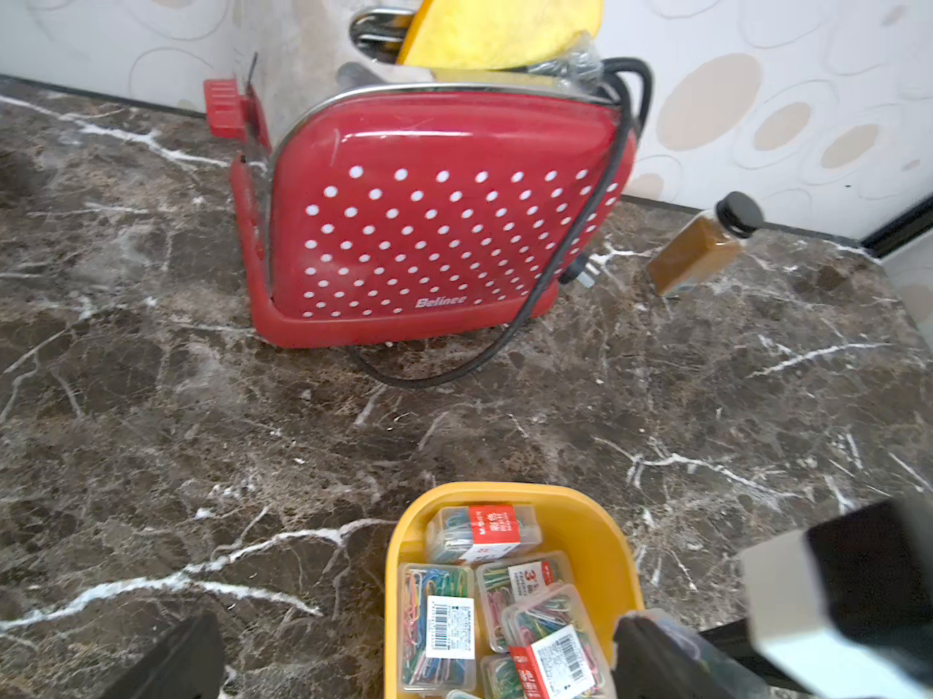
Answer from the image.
Prompt: Compared to the red white-dotted toaster @ (x=415, y=183), is the yellow tray @ (x=579, y=530) down or up on screen?
Response: down

Prompt: Say right or left: where are the gripper jaws relative to the yellow tray @ (x=579, y=530) in the photo?
Response: left

Prompt: Taking the yellow tray @ (x=579, y=530) as the fixed target, in which direction, right or left, must the red white-dotted toaster @ (x=415, y=183) travel within the frame?
Response: right

